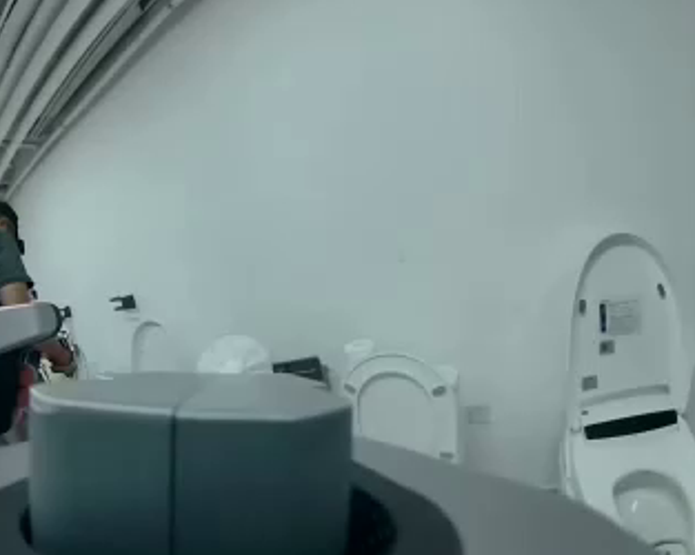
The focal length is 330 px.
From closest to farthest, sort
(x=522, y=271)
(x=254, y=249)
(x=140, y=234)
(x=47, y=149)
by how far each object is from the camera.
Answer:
1. (x=522, y=271)
2. (x=254, y=249)
3. (x=140, y=234)
4. (x=47, y=149)

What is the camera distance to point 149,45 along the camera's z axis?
1.393 meters

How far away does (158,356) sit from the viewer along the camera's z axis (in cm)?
147.2

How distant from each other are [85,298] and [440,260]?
2.518m

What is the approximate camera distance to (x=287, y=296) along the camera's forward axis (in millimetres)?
1435

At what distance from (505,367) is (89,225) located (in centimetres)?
253.3

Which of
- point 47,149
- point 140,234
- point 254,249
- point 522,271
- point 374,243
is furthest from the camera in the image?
point 47,149

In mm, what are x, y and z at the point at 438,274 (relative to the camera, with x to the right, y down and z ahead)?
(314, -10, 1216)

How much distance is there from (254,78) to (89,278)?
6.325ft

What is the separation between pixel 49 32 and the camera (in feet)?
3.201

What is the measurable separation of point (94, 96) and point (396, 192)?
6.719 feet

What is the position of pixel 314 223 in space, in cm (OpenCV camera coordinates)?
(-12.5, -21.4, 132.9)

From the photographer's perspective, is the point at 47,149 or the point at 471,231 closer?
the point at 471,231

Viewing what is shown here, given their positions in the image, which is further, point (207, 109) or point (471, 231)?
point (207, 109)

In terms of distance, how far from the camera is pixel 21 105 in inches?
48.37

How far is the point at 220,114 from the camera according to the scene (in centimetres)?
135.6

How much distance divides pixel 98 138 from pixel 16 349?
2272mm

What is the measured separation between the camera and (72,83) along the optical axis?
4.824 ft

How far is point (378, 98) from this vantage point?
1143 mm

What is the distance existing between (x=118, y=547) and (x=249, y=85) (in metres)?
1.556

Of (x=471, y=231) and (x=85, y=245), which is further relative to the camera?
(x=85, y=245)

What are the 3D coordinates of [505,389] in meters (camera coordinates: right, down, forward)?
(0.569, 0.386, 1.209)

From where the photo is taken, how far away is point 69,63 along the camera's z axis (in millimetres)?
1207
